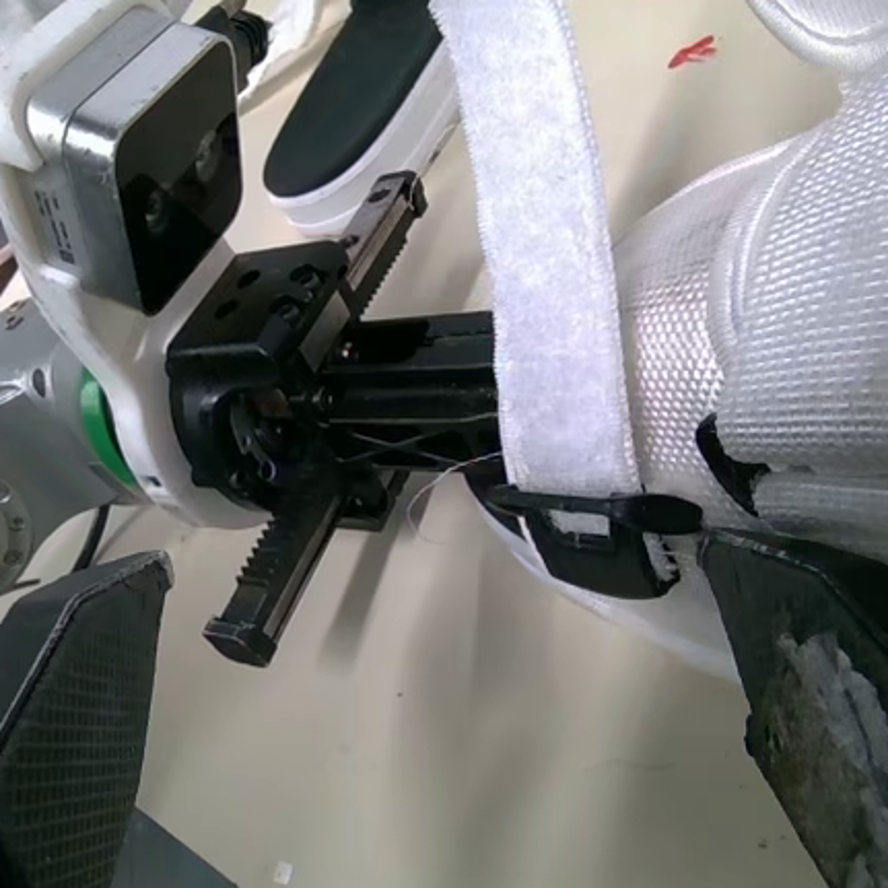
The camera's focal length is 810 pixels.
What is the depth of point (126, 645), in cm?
8.7
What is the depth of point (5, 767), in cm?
6.1
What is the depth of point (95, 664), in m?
0.078
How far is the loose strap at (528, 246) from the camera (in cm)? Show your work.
Physical span ≈ 1.6 cm
Edges: (485, 254), (607, 234)
Apparent span = √((607 - 485)² + (254 - 234)²) = 124 px
Distance from the camera = focal length · physical span / apparent span = 810 · 1.6 / 124 = 10.5 cm
